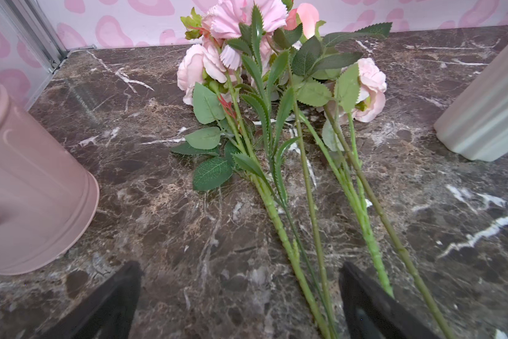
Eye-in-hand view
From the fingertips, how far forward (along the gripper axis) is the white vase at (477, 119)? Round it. 5 inches
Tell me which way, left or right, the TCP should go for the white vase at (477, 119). right
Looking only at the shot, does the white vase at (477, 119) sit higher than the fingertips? yes
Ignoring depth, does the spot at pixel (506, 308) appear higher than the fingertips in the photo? no
